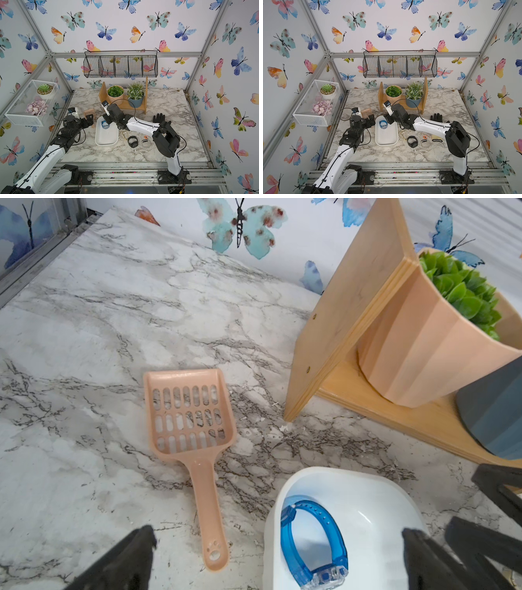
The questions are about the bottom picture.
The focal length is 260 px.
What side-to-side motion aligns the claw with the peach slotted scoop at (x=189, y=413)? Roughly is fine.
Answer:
Left by 0.10 meters.
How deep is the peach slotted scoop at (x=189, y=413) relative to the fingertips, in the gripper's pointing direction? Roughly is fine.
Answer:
0.20 meters.
